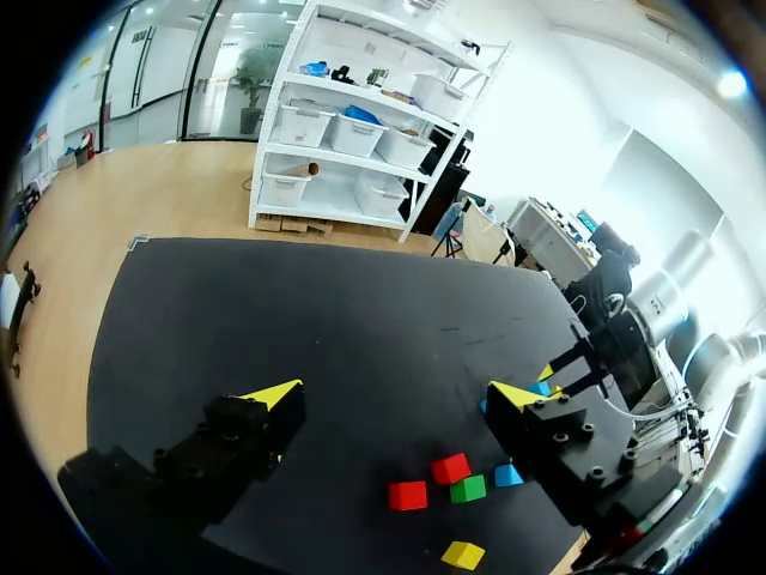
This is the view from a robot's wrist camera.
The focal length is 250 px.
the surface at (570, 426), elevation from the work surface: 231 mm.
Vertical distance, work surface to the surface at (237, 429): 190 mm.
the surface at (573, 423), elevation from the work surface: 232 mm.
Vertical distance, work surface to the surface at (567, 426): 231 mm.
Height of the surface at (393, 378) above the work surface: 0 mm.
